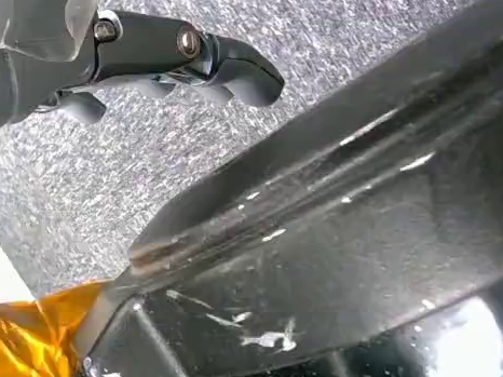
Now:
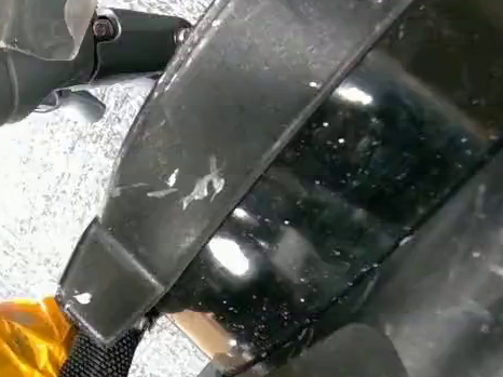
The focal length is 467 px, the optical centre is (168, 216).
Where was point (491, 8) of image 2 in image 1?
out of view
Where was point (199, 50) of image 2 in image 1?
[314, 219]
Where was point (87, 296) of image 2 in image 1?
[116, 376]
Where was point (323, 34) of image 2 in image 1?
[457, 258]
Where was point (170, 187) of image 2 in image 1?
[234, 321]
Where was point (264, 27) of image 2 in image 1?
[398, 227]
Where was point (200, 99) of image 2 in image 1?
[299, 266]
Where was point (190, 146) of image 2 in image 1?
[272, 301]
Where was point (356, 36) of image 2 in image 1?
[490, 273]
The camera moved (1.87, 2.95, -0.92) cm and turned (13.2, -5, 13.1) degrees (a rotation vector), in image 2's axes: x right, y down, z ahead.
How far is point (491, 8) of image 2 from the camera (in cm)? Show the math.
In image 1: out of view, so can't triangulate
Depth by eye: about 5.4 cm
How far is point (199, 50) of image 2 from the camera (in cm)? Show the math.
In image 1: (314, 219)
Lens distortion: small
Without the rotation = (314, 219) rotated by (-13.2, 5, -13.1) degrees = (373, 289)
Parallax in y = 289 - 50 = 239 px
Pixels from centre = 289 - 216 = 73 px
Depth = (focal length * move down - pixels from centre * move ahead) / parallax = (467 * 2.95 - 73 * (-0.92)) / 239 = (1377.65 - (-67.16)) / 239 = 1444.81 / 239 = 6.0 cm
